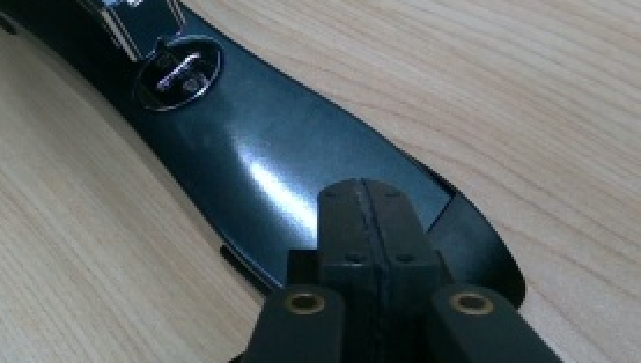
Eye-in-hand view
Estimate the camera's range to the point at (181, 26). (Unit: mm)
~137 mm.

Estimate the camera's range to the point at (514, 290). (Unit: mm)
~113 mm.

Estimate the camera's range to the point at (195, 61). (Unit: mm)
~146 mm.

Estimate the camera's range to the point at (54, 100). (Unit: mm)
~170 mm.

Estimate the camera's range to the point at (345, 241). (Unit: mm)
~81 mm.

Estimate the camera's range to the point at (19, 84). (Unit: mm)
~177 mm.

